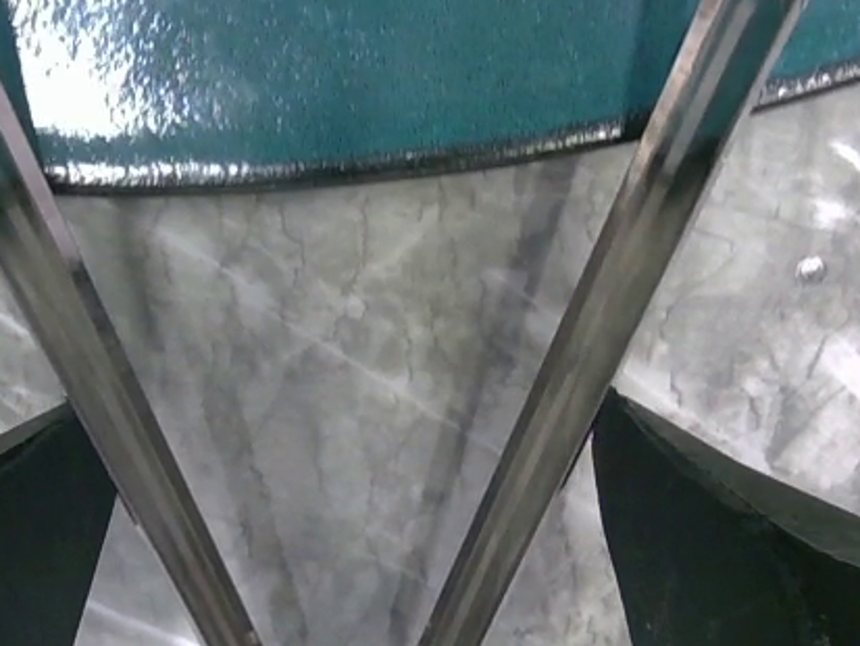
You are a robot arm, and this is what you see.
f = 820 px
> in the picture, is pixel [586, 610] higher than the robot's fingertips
no
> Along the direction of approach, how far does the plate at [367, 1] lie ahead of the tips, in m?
0.023
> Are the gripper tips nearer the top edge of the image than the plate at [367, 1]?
no
